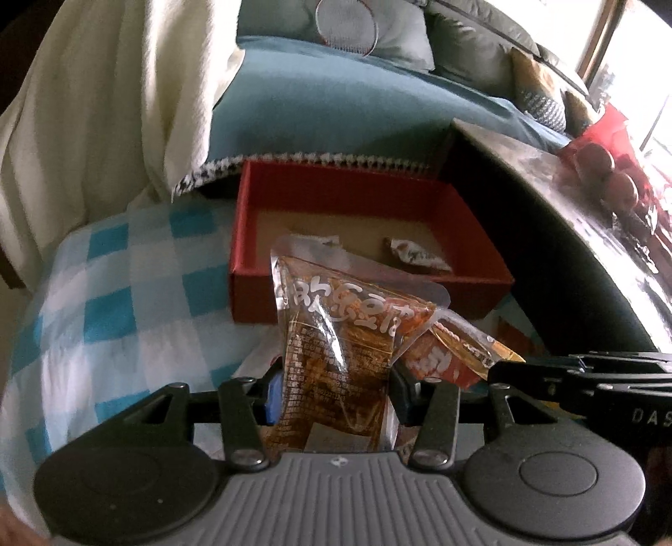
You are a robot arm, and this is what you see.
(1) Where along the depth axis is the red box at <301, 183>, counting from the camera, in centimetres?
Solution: 36.1 centimetres
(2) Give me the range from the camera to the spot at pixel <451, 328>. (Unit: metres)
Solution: 0.159 metres
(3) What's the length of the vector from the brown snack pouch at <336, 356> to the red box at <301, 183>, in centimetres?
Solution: 28.7 centimetres
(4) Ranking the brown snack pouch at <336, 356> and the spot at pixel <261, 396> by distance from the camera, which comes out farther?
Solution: the brown snack pouch at <336, 356>
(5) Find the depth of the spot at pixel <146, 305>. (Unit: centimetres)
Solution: 25.0 centimetres
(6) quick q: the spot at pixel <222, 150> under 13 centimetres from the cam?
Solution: nope
